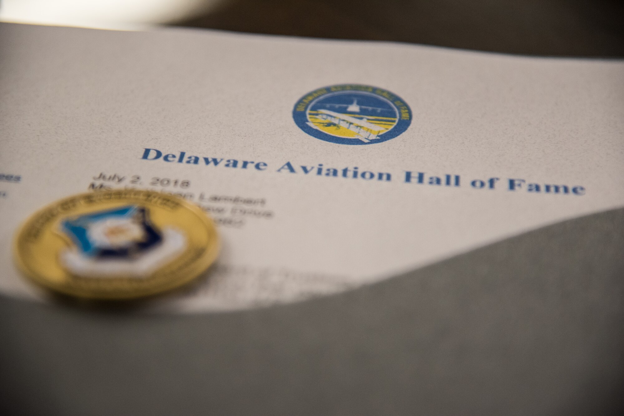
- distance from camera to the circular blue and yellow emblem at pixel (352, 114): 0.231 meters.
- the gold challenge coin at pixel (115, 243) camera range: 0.176 meters.
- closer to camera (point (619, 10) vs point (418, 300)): Point (418, 300).
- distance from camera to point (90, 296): 0.168 meters.
